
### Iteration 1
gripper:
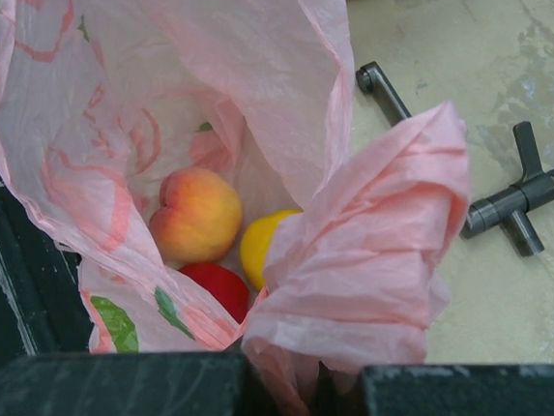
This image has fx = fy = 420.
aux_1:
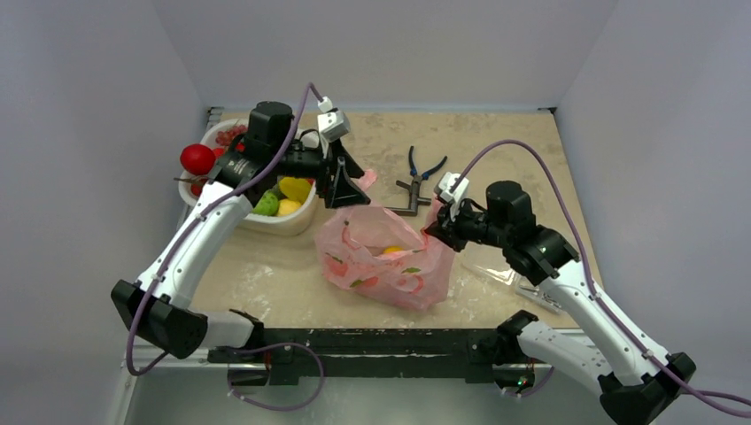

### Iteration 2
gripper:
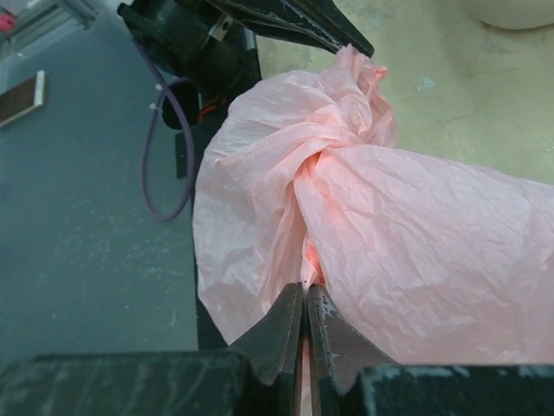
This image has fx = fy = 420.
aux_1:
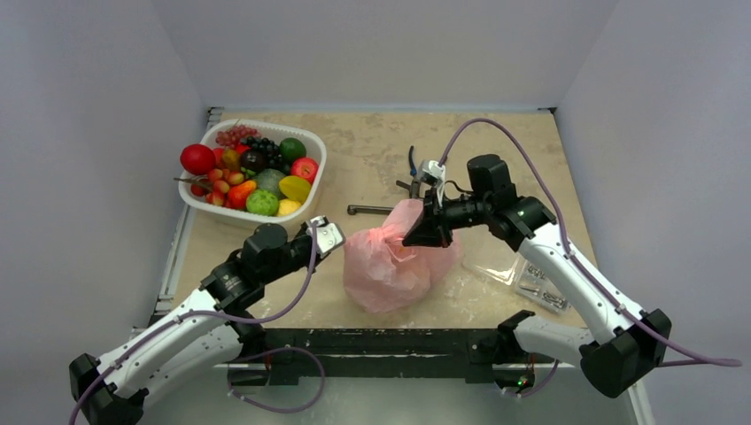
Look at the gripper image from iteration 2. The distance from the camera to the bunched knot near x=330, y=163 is 14 cm.
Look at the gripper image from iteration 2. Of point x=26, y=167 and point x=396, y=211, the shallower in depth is point x=396, y=211.
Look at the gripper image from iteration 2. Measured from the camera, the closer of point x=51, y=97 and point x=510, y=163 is point x=510, y=163.
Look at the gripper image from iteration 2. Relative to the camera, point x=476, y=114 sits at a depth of 38 cm.
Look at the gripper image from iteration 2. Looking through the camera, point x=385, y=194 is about 13 cm away.
